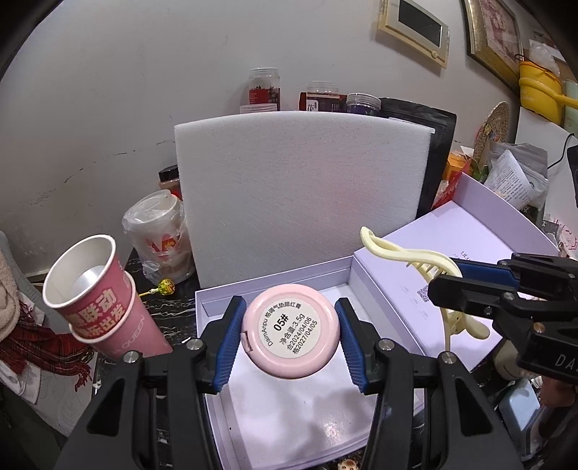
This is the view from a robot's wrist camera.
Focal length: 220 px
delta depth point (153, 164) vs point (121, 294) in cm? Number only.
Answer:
25.9
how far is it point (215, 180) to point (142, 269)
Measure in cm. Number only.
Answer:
25.4
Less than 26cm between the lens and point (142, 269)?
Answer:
no
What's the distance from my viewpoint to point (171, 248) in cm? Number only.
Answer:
30.0
